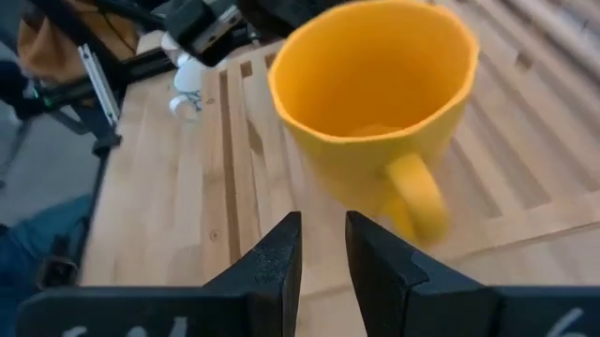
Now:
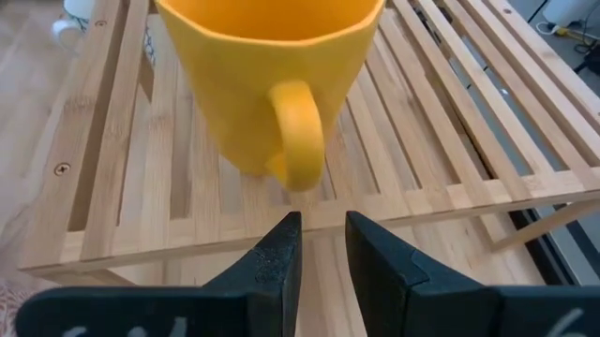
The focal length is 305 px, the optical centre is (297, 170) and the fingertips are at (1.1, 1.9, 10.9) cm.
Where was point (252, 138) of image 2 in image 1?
[369, 195]
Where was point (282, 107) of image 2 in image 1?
[400, 180]
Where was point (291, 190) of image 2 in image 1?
[419, 239]
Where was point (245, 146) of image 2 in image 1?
[362, 200]
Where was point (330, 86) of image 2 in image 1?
[435, 147]
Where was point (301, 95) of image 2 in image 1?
[414, 167]
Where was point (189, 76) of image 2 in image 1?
[311, 161]
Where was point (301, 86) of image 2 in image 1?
[412, 158]
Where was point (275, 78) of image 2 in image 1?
[388, 158]
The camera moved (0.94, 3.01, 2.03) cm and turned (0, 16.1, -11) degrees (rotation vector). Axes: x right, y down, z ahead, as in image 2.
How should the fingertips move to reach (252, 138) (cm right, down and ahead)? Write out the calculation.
Same point in image 1: (369, 195)
Lens distortion: small
Corrected for the turn = (369, 195) rotated by (0, -16.1, 11) degrees = (277, 199)
Shift in y = 199 − 138 = 61 px
Pixels from centre = 199 − 170 = 29 px
Depth = (focal length × move down − pixels from centre × move ahead) / shift = (305 × 3.01 − 29 × 2.03) / 61 = (918.05 − 58.87) / 61 = 859.18 / 61 = 14.1 cm
Right of the camera = (x − centre x) × depth / focal length = (252 − 297) × 14.1 / 305 = -2.1 cm
Down from the camera = (y − centre y) × depth / focal length = (138 − 170) × 14.1 / 305 = -1.5 cm
From the fingertips = (right, down, depth) − fingertips = (-2.1, -1.5, 14.1) − (1.1, 1.9, 10.9) = (-3.2, -3.4, 3.2) cm
If I closed now, would that point be between the fingertips? no
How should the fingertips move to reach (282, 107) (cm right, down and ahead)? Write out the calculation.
Same point in image 1: (400, 180)
Lens distortion: small
Corrected for the turn = (400, 180) rotated by (0, -16.1, 11) degrees = (308, 190)
Shift in y = 190 − 107 = 83 px
Pixels from centre = 190 − 170 = 20 px
Depth = (focal length × move down − pixels from centre × move ahead) / shift = (305 × 3.01 − 20 × 2.03) / 83 = (918.05 − 40.6) / 83 = 877.45 / 83 = 10.6 cm
Right of the camera = (x − centre x) × depth / focal length = (282 − 297) × 10.6 / 305 = -0.5 cm
Down from the camera = (y − centre y) × depth / focal length = (107 − 170) × 10.6 / 305 = -2.2 cm
From the fingertips = (right, down, depth) − fingertips = (-0.5, -2.2, 10.6) − (1.1, 1.9, 10.9) = (-1.6, -4.1, -0.3) cm
If I closed now, would that point be between the fingertips? no
